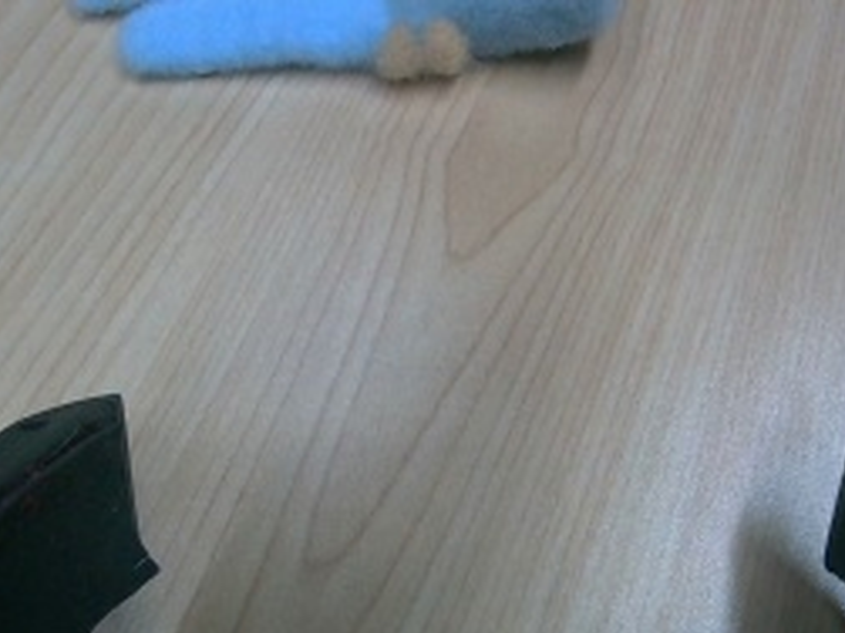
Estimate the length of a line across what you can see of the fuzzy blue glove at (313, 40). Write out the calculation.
Actual size ~ 9.7 cm
Endpoints: (122, 40), (580, 40)
Size in pixels = 580 - 122 = 458 px
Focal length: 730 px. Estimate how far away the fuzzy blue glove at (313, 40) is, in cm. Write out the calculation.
Depth = focal length * actual size / size in pixels = 730 * 9.7 / 458 = 15.5 cm
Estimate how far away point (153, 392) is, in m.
0.123
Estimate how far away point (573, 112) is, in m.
0.144
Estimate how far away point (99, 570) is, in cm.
8.2
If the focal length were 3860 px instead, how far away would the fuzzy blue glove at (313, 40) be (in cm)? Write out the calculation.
Depth = focal length * actual size / size in pixels = 3860 * 9.7 / 458 = 81.8 cm
